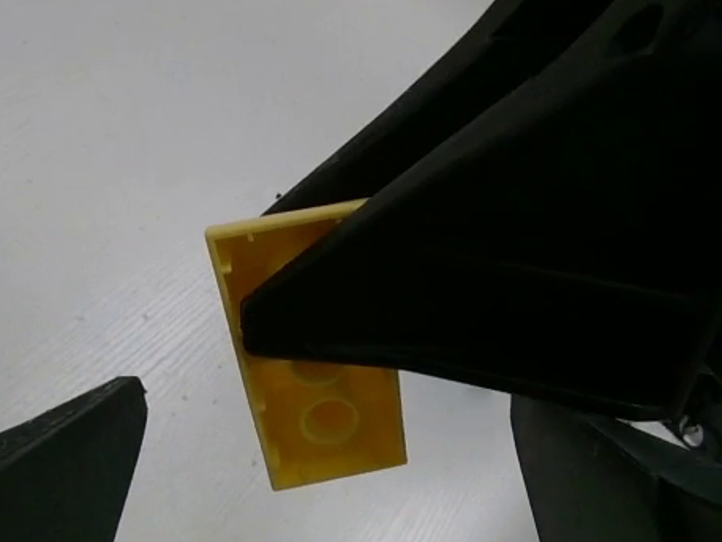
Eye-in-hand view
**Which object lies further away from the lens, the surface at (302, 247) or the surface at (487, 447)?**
surface at (487, 447)

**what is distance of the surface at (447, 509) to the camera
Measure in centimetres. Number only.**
44.6

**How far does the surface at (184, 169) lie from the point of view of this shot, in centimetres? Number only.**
47.9

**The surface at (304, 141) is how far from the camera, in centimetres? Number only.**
54.4

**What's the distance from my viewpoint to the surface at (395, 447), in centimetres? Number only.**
13.3

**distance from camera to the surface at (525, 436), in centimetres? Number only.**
13.8

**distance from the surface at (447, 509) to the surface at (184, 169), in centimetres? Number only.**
32.5

